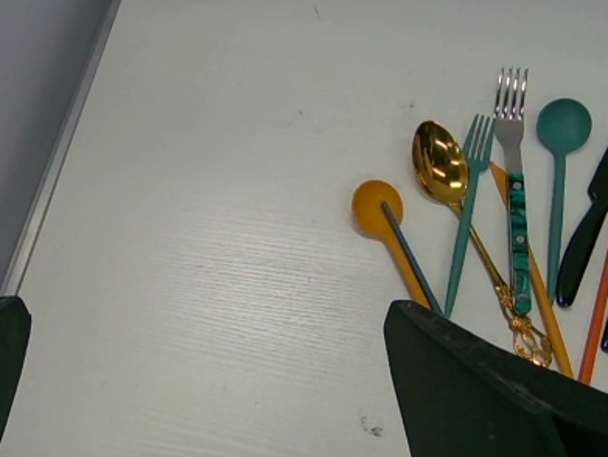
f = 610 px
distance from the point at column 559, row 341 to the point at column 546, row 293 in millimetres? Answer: 37
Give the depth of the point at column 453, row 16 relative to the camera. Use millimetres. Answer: 582
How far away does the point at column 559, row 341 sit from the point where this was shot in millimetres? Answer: 452
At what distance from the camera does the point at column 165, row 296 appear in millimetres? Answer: 462
